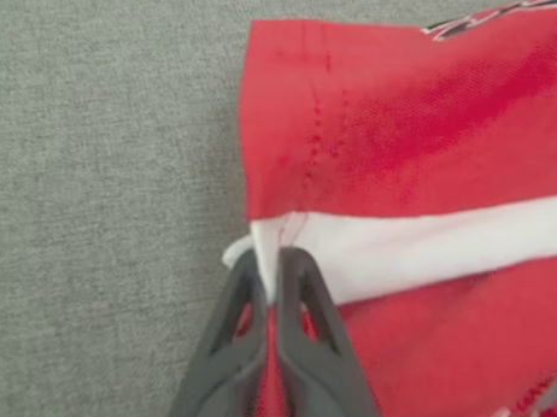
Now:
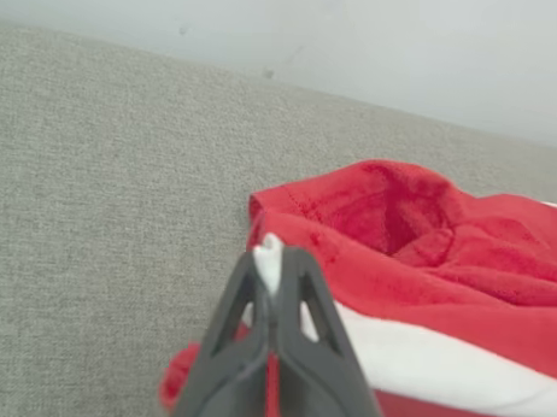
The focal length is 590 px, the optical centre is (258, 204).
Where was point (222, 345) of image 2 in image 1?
on the gripper
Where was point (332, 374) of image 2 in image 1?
on the gripper
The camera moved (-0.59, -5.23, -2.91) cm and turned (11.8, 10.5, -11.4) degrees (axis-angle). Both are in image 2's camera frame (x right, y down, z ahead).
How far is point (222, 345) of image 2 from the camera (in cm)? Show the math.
In image 1: it moves with the camera, so can't triangulate
Estimated depth ~ 7.8 cm
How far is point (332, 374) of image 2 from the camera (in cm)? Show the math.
In image 1: it moves with the camera, so can't triangulate
Estimated depth ~ 7.2 cm
